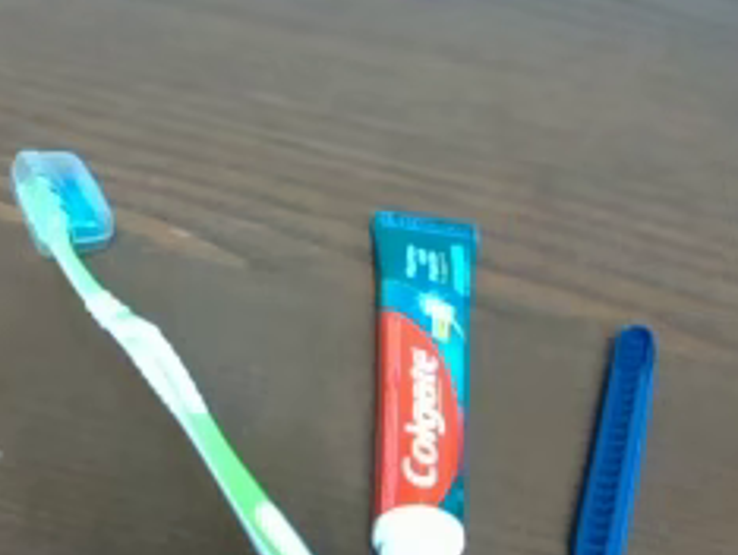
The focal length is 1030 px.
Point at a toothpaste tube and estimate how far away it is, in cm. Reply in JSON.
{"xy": [424, 247], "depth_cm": 31.8}
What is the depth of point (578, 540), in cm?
25.9
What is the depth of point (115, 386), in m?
0.28
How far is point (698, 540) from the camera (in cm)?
26.9
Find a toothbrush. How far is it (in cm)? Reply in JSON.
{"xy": [61, 197], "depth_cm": 31.8}
